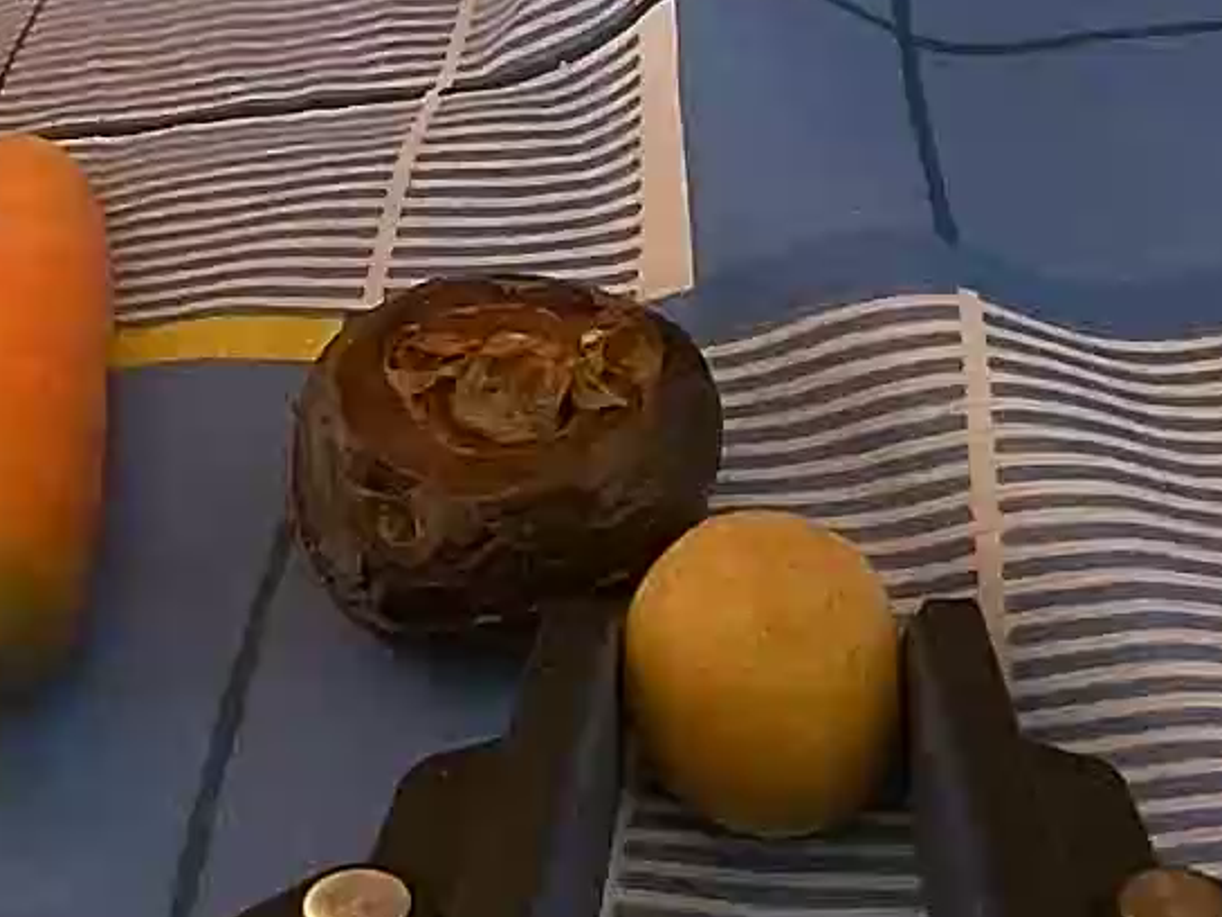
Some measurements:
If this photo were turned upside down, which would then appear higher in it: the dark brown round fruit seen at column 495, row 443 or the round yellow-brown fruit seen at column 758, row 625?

the round yellow-brown fruit

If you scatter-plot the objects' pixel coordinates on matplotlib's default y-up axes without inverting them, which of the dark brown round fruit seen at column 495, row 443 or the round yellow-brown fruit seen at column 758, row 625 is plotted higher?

the round yellow-brown fruit

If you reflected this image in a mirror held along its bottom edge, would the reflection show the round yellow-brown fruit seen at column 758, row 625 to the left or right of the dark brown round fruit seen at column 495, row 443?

right

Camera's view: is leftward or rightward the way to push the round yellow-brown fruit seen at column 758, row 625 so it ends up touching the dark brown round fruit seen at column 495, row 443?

leftward

